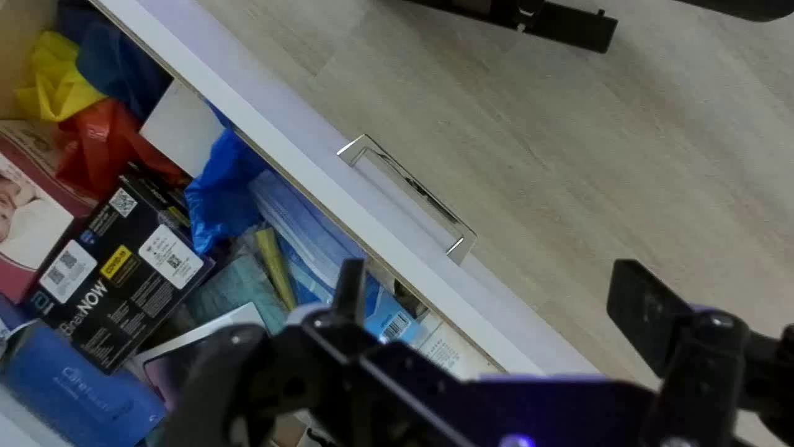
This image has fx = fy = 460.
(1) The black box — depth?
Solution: approximately 40.8 cm
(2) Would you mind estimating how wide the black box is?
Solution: approximately 10.7 cm
